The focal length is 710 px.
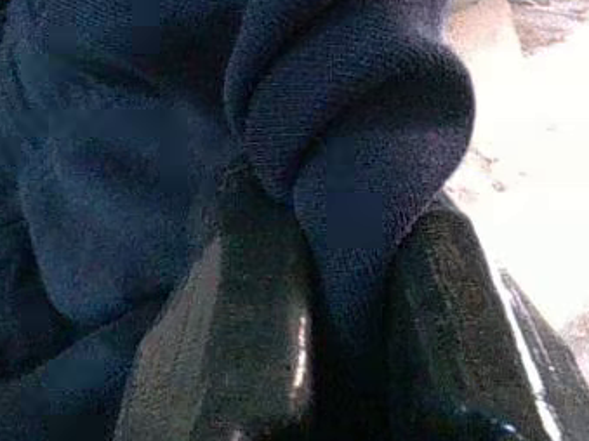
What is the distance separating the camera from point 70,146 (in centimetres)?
12.3

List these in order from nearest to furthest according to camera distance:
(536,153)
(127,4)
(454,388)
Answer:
(454,388) → (127,4) → (536,153)

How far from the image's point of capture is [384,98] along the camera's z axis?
0.073 meters

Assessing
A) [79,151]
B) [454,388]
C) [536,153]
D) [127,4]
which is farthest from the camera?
[536,153]

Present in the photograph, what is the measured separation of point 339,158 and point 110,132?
5.6cm

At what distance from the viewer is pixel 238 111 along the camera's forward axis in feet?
0.254

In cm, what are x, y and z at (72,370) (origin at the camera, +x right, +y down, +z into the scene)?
(-3.6, 2.4, 11.5)

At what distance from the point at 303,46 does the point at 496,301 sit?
3.1cm

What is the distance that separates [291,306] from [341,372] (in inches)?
0.43

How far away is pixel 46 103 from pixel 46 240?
2.6 centimetres

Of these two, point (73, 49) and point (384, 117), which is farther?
point (73, 49)

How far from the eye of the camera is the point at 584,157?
1.122 m

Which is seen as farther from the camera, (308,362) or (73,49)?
(73,49)

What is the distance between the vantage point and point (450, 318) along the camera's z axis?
0.206ft

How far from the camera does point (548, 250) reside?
1.025m

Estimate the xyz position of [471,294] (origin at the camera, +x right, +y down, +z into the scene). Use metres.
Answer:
(0.016, 0.006, 0.064)

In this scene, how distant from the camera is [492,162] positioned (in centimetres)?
106.4

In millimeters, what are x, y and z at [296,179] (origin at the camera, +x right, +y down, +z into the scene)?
(0, -4, 74)

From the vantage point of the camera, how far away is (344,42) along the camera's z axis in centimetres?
7.2

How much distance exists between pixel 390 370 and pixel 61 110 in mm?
83

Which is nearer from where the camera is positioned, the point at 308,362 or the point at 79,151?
the point at 308,362

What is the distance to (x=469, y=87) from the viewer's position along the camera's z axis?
0.077 metres
